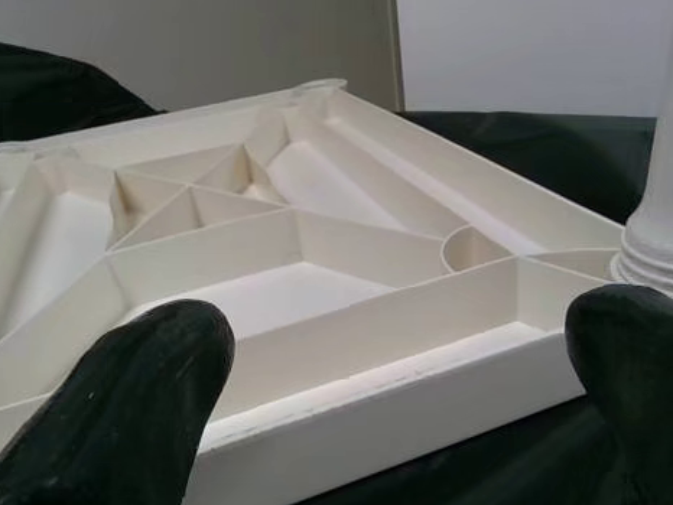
**Determine whether the spot at pixel (637, 468) or the spot at pixel (481, 277) is closer to the camera.**
That's the spot at pixel (637, 468).

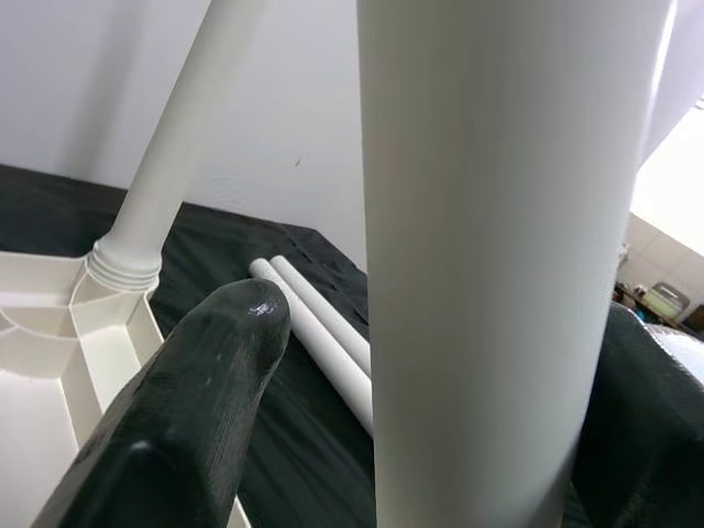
**Determine whether the leg @ (484, 264) or the spot at pixel (294, 96) is closer to the camera.**
That's the leg @ (484, 264).

